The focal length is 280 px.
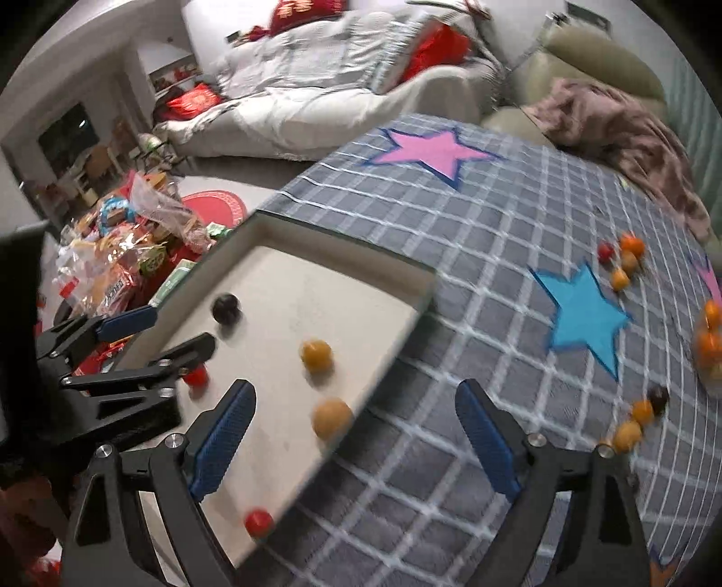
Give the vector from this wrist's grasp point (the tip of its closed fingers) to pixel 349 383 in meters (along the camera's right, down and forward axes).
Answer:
(-0.004, 0.015, 0.058)

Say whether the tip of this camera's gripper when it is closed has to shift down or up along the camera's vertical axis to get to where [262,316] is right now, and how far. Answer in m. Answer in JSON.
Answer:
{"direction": "up", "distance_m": 0.030}

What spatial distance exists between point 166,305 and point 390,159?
346 millimetres

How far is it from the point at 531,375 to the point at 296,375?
0.570ft

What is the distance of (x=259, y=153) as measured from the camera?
1355 millimetres

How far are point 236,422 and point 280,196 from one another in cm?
31.1

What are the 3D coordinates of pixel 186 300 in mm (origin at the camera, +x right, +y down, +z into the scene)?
(-168, -9, 242)

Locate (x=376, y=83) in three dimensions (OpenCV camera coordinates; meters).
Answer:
(0.087, -0.900, 0.838)

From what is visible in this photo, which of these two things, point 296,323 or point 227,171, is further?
point 227,171

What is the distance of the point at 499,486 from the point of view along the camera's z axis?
0.064 metres

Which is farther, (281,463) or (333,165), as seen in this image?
(333,165)

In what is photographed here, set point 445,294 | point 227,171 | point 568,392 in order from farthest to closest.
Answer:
point 227,171 > point 445,294 > point 568,392

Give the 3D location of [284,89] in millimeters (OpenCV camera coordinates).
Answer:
(-422, -1329, 1260)

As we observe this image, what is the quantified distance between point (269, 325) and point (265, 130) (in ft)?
4.513

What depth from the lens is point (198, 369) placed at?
190 mm

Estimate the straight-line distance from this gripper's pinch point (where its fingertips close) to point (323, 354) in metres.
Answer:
0.061

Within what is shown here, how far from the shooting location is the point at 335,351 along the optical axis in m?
0.203

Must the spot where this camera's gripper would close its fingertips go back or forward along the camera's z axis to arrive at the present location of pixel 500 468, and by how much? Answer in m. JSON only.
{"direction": "back", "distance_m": 0.062}

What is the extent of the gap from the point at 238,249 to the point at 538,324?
0.975ft

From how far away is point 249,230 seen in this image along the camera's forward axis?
0.277 metres

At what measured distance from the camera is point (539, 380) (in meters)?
0.166

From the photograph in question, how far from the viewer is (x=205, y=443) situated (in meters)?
0.069

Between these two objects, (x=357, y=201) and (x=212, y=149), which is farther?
(x=212, y=149)

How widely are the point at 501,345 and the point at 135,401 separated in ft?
0.754

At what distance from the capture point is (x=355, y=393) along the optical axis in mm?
182

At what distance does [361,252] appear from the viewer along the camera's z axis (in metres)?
0.227

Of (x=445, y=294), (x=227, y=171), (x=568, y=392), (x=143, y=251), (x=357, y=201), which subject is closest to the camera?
(x=568, y=392)
